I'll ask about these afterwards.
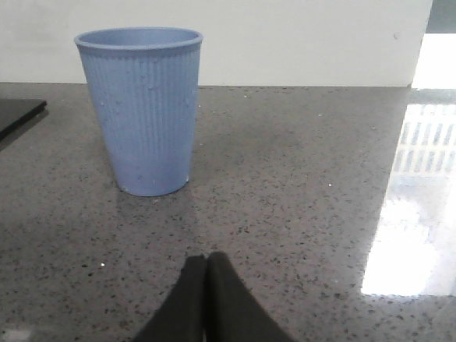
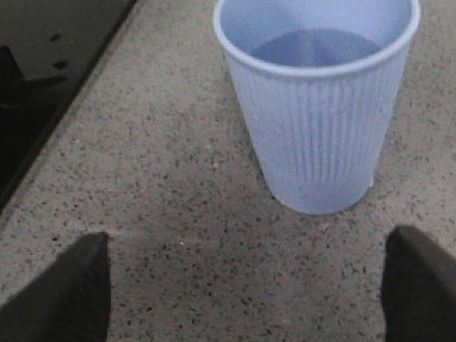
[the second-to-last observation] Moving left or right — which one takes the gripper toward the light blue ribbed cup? left
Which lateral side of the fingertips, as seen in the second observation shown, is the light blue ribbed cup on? right
